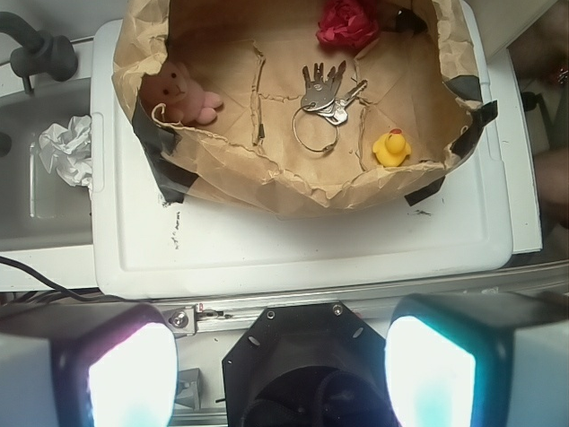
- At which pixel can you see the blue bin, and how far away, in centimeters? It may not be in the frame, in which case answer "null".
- null
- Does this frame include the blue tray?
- no
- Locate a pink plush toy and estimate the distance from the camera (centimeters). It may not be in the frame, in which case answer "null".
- column 181, row 94, 24.9 cm
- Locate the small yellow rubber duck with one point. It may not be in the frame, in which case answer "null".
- column 389, row 147
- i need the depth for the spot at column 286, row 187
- ~16.6 cm
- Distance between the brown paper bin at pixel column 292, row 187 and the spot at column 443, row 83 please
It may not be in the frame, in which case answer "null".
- ~12.7 cm
